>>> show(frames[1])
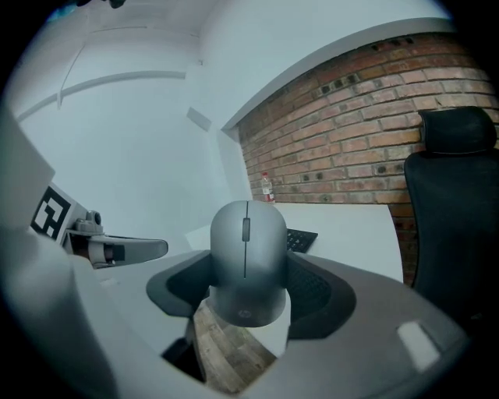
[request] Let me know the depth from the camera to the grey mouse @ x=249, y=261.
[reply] 7.4 cm.
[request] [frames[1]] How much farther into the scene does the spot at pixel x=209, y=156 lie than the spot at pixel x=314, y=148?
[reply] 38.1 cm.
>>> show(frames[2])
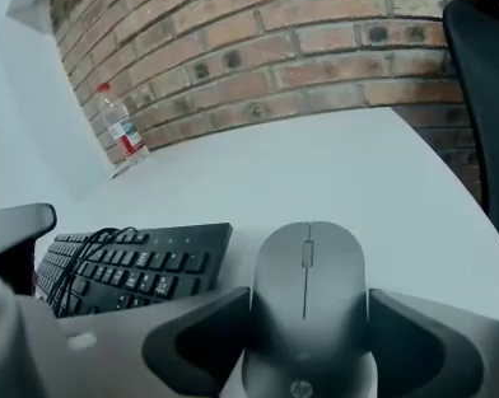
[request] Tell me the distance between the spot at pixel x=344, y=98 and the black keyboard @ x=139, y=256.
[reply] 42.3 cm.
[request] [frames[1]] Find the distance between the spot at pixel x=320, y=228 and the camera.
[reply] 36.1 cm.
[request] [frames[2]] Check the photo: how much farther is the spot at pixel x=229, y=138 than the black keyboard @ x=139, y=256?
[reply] 24.5 cm.
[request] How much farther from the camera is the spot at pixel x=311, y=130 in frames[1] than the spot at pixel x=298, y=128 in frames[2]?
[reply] 17.2 cm.
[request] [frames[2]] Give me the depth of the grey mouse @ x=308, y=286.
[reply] 8.1 cm.
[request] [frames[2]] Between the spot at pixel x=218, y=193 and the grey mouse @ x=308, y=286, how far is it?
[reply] 19.5 cm.
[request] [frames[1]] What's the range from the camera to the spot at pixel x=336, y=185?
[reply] 49.6 cm.
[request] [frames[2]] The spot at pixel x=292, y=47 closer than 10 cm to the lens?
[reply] No.
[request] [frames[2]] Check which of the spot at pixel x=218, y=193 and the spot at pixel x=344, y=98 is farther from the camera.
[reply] The spot at pixel x=344, y=98.
